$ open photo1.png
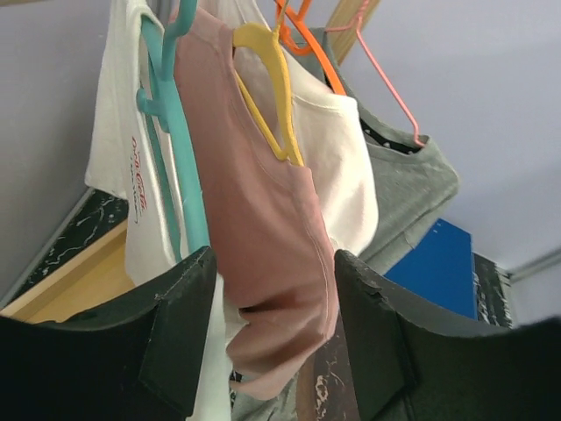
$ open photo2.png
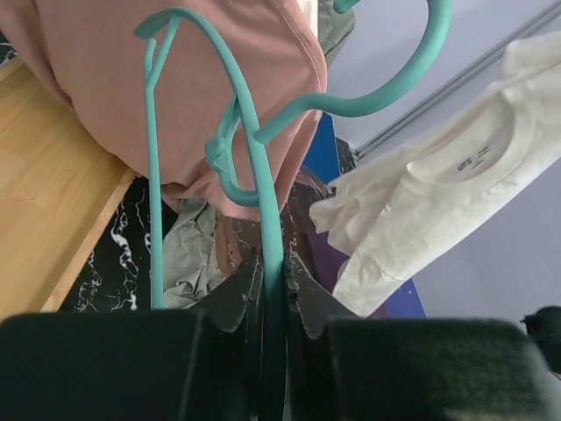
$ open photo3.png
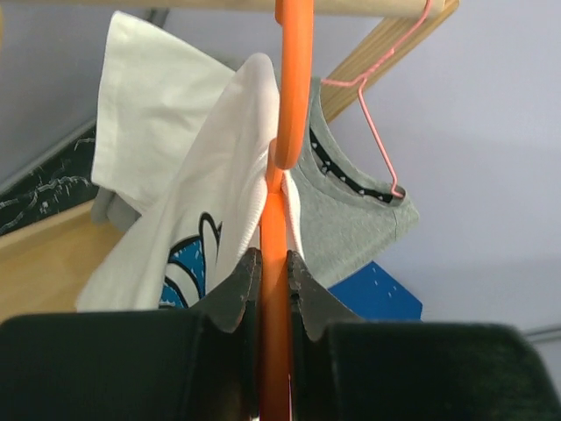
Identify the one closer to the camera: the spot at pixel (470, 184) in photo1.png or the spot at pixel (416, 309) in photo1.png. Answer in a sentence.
Between the spot at pixel (416, 309) in photo1.png and the spot at pixel (470, 184) in photo1.png, the nearer to the camera turns out to be the spot at pixel (416, 309) in photo1.png.
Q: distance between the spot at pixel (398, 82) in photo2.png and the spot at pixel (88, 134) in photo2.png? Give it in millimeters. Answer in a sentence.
distance from the spot at pixel (398, 82) in photo2.png to the spot at pixel (88, 134) in photo2.png is roughly 622 millimetres
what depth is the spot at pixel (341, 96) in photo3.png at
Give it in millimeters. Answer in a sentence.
From where the picture was taken, the spot at pixel (341, 96) in photo3.png is about 453 millimetres away.
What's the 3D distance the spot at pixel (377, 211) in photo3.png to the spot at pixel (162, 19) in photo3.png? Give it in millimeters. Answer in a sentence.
The spot at pixel (377, 211) in photo3.png and the spot at pixel (162, 19) in photo3.png sit about 546 millimetres from each other.
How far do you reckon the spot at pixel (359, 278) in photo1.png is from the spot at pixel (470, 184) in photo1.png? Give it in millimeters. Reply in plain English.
Straight-line distance, the spot at pixel (359, 278) in photo1.png to the spot at pixel (470, 184) in photo1.png: 892 millimetres.
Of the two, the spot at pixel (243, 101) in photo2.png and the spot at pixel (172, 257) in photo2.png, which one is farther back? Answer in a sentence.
Depth comparison of the spot at pixel (243, 101) in photo2.png and the spot at pixel (172, 257) in photo2.png: the farther is the spot at pixel (172, 257) in photo2.png.
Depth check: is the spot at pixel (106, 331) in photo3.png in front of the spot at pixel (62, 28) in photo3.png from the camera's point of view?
yes
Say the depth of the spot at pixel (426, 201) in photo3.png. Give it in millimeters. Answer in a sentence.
The spot at pixel (426, 201) in photo3.png sits 752 millimetres from the camera.
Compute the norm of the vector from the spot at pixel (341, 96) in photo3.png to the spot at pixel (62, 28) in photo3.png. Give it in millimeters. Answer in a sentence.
The Euclidean distance from the spot at pixel (341, 96) in photo3.png to the spot at pixel (62, 28) in photo3.png measures 371 millimetres.
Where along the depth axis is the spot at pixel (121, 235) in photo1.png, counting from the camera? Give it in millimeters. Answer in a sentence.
The estimated depth of the spot at pixel (121, 235) in photo1.png from the camera is 606 millimetres.
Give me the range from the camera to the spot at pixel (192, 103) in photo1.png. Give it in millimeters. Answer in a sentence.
The spot at pixel (192, 103) in photo1.png has a depth from the camera of 390 millimetres.
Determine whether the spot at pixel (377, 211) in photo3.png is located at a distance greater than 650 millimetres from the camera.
no
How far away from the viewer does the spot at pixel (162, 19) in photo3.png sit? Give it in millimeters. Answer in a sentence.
The camera sees the spot at pixel (162, 19) in photo3.png at a depth of 639 millimetres.
